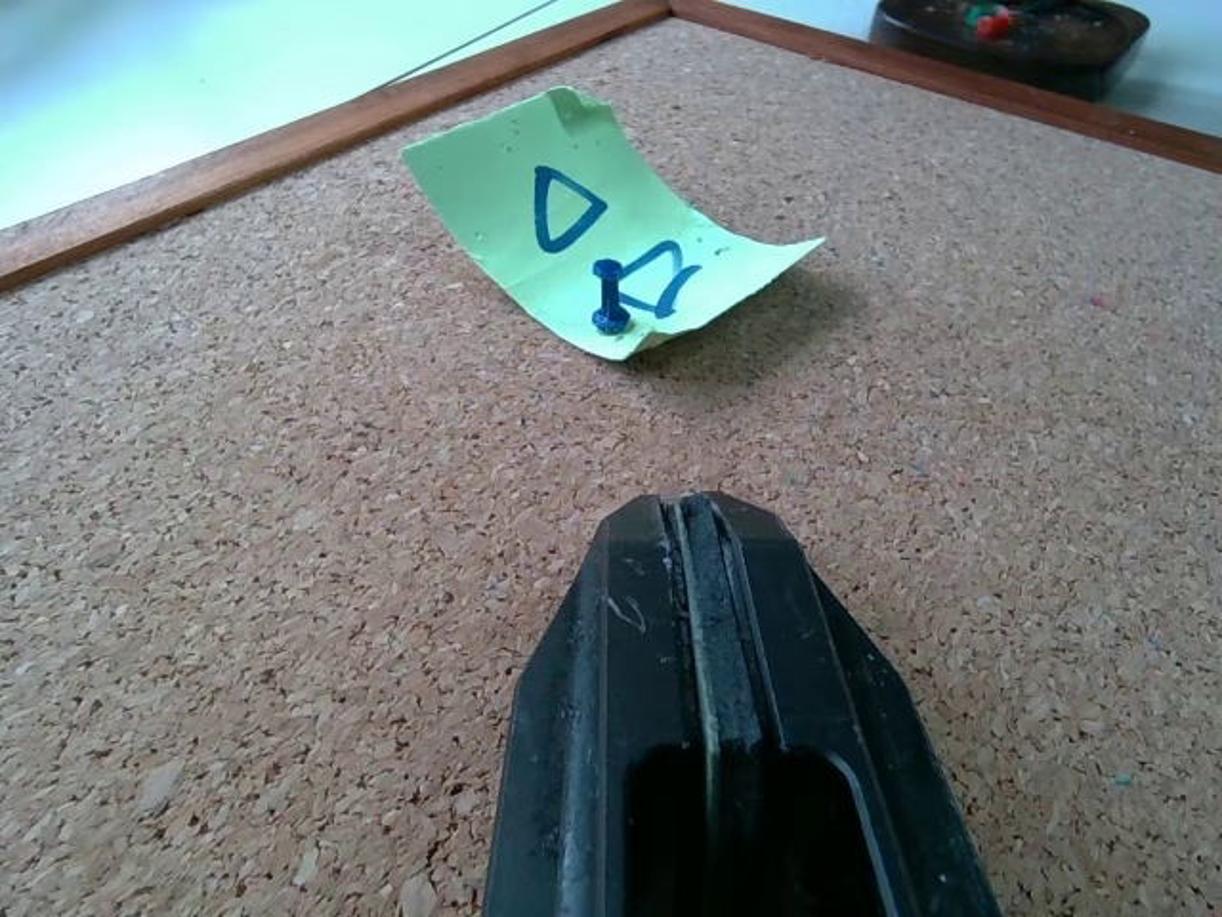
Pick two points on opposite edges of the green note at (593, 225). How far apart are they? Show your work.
True size ~ 6.9 cm
Edge pixels: (443, 131), (726, 310)
Size in pixels = sqrt((726 - 443)**2 + (310 - 131)**2) = 335 px
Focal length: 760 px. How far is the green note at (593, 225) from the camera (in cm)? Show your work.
Distance from the camera = focal length * true size / size in pixels = 760 * 6.9 / 335 = 15.7 cm
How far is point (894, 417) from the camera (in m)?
0.131
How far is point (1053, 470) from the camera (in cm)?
12.3
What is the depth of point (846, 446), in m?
0.126
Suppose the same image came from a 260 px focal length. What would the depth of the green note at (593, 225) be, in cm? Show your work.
Distance from the camera = focal length * true size / size in pixels = 260 * 6.9 / 335 = 5.4 cm
